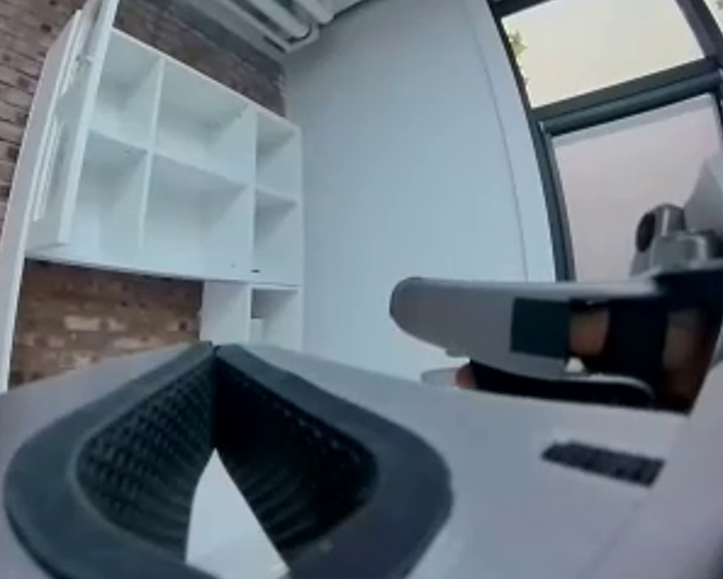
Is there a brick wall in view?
Yes, there is.
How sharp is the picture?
Somewhat blurry and soft.
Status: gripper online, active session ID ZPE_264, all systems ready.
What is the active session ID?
The active session ID is ZPE_264.
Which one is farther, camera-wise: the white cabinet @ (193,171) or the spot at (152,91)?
The white cabinet @ (193,171).
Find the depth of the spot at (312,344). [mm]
~1767mm.
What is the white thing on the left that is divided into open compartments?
It is a white shelving unit.
